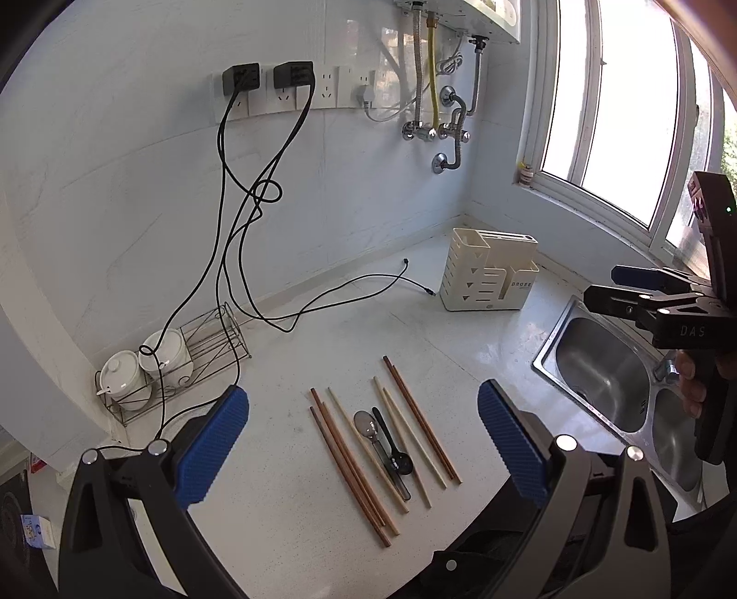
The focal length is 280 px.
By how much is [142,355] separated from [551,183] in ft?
3.767

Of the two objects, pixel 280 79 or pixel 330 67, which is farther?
pixel 330 67

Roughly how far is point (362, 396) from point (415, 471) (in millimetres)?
153

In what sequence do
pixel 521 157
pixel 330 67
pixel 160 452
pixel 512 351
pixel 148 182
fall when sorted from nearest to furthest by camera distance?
pixel 160 452 → pixel 148 182 → pixel 330 67 → pixel 512 351 → pixel 521 157

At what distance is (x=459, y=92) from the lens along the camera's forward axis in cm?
58.9

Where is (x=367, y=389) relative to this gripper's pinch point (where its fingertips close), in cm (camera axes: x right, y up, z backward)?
(0.5, -10.0, -33.4)

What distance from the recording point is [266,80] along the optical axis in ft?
1.051

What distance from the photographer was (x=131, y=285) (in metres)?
0.365

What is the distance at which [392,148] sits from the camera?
58.2cm

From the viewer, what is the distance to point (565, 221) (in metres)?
0.671

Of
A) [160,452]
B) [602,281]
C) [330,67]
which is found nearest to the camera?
[160,452]

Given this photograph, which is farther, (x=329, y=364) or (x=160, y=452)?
(x=329, y=364)

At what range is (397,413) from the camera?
429mm

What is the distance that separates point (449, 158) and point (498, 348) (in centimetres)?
56.0

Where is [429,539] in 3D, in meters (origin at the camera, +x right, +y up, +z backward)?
(0.088, -0.308, -0.278)

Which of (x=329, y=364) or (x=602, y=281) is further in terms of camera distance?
(x=602, y=281)

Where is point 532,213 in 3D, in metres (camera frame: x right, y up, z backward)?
(0.535, 0.306, -0.752)

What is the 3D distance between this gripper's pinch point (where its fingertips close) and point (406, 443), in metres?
0.316

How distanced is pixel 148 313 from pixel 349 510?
47.2 cm

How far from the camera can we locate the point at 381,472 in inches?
13.94

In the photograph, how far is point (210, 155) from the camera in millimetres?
351

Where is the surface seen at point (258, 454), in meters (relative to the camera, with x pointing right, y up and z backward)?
(-0.160, -0.219, -0.368)

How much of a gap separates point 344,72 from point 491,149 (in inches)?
23.23

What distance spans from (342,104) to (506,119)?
57.0 cm

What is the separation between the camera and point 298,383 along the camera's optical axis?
18.51 inches

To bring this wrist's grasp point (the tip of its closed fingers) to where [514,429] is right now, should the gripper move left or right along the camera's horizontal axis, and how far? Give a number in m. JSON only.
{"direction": "right", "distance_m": 0.051}

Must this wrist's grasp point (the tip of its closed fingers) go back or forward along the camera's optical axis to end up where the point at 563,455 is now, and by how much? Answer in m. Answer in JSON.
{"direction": "back", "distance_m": 0.071}
